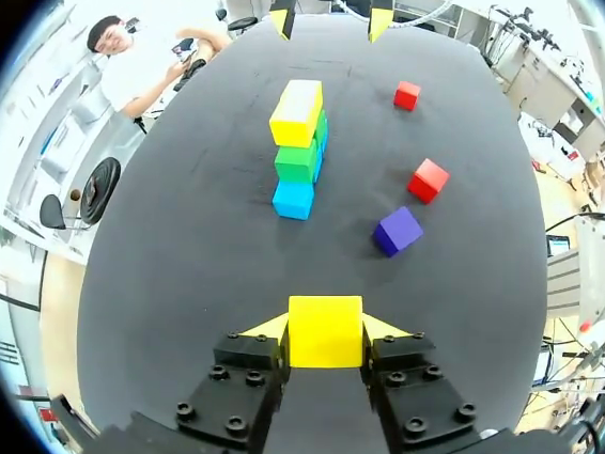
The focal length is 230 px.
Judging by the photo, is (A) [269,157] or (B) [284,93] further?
(A) [269,157]

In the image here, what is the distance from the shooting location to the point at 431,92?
28.0cm

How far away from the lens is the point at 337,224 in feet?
0.716

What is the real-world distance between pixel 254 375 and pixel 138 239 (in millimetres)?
277

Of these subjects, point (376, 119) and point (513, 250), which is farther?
point (376, 119)

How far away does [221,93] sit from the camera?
32.9cm

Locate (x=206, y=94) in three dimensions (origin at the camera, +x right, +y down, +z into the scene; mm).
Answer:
(-182, -243, 337)

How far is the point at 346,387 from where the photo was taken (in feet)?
0.529

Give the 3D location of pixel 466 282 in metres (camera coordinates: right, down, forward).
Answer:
(0.164, 0.056, 0.178)

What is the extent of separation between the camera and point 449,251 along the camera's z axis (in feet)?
0.631

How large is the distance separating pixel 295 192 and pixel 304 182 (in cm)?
1.2

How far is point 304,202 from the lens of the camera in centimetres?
19.8

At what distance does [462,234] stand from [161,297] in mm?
340

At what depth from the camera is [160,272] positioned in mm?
224

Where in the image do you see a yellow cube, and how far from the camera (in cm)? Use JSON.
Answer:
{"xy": [325, 333], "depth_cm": 9.1}

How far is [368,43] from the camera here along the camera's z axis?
13.98 inches

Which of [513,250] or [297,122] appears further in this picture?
[513,250]

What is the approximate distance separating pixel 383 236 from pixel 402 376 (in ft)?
0.482
